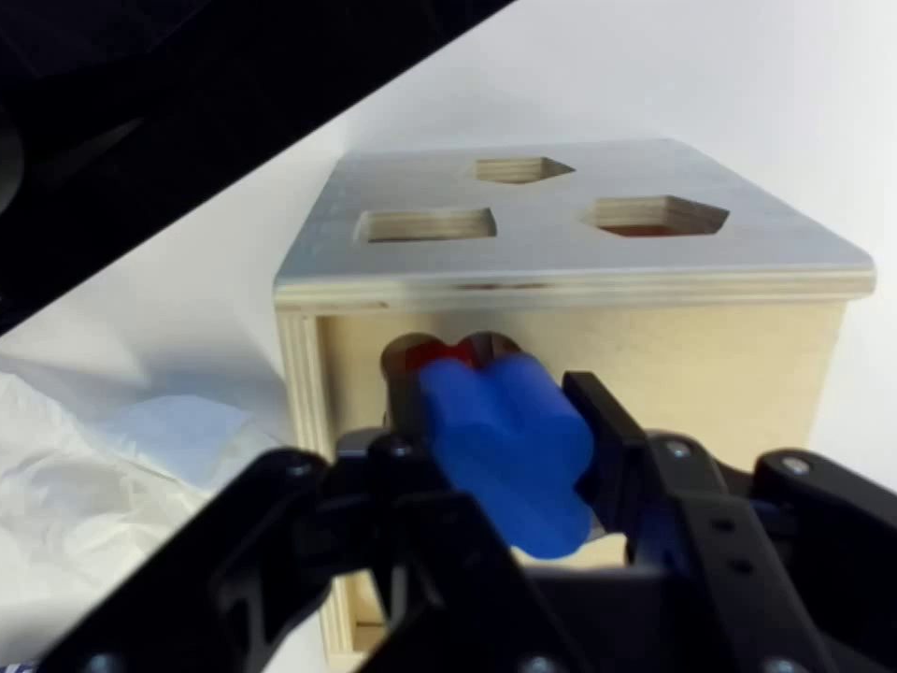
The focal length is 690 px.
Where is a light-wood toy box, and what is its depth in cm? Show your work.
Pixel: (604, 250)
Opposite edges: (275, 292), (843, 308)
Size in the image = √((843 - 275)² + (308 - 292)²) = 568 px
Physical size ≈ 14.0 cm
Depth = focal length · physical size / size in the image = 690 · 14.0 / 568 = 17.0 cm
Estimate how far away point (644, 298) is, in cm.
16.5
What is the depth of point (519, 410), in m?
0.146
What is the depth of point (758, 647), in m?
0.072
